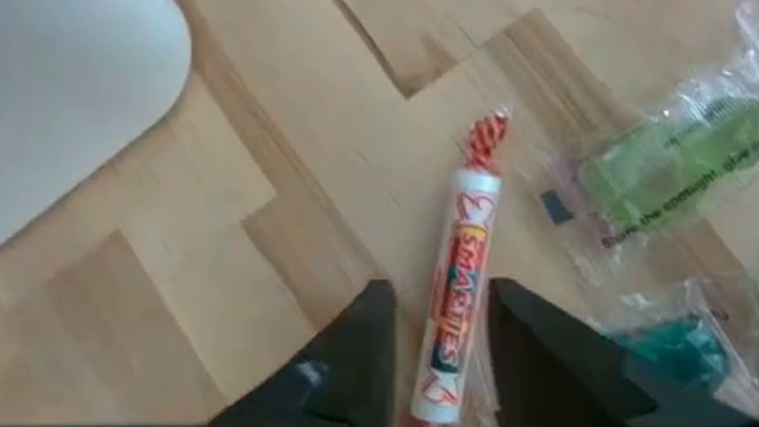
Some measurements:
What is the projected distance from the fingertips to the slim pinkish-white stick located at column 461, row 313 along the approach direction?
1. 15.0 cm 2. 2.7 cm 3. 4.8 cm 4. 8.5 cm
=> 2.
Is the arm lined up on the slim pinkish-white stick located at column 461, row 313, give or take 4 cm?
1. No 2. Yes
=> 2.
